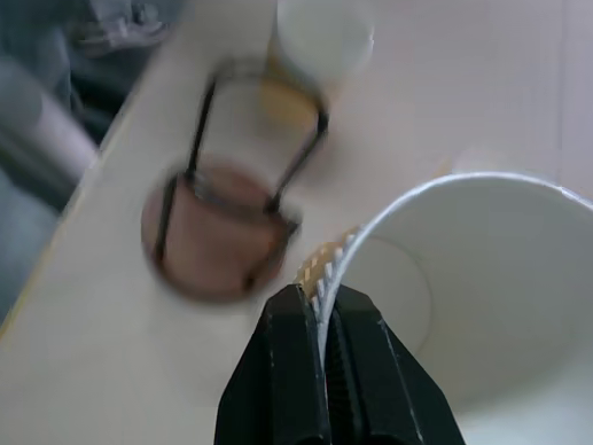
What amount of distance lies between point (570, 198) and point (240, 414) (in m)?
0.071

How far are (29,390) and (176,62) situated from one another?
0.260 metres

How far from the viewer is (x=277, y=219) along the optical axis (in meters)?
0.330

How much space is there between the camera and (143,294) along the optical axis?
11.36 inches

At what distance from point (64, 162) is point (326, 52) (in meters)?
0.335

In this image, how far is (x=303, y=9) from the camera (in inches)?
12.58

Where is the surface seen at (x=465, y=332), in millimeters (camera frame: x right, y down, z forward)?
(51, 34, 141)

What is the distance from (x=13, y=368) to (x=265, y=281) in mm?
165

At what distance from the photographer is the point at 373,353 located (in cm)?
6.9

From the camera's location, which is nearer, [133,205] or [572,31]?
[133,205]

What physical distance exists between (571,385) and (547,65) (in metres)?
0.495

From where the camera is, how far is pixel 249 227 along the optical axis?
32.1cm

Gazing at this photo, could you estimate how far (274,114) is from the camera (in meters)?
0.361

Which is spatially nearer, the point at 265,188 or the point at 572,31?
the point at 265,188

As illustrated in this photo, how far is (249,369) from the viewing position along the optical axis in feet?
0.224

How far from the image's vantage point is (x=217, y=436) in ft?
0.196

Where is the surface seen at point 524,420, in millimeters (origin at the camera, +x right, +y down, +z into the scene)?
(56, 49, 113)

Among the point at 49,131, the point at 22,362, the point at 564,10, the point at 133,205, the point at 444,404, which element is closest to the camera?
the point at 444,404

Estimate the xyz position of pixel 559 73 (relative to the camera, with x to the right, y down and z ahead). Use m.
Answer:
(0.280, -0.159, 0.509)

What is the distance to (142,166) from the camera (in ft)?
1.046

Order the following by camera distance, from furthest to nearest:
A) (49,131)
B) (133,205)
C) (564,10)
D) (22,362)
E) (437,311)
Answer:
(564,10) → (49,131) → (133,205) → (22,362) → (437,311)

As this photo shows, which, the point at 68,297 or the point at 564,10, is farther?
the point at 564,10
